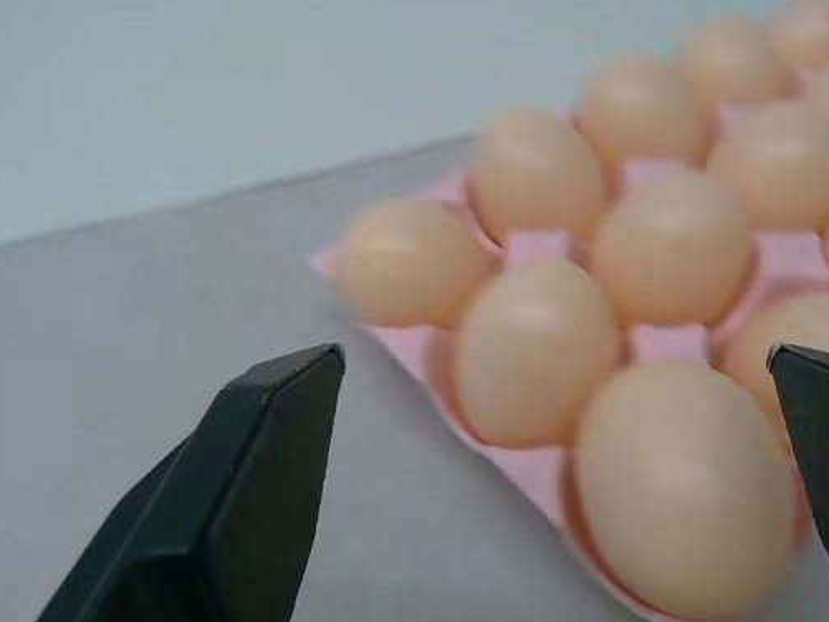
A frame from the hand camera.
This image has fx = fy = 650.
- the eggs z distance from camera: 11.3 centimeters
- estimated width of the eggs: 3.9 centimeters
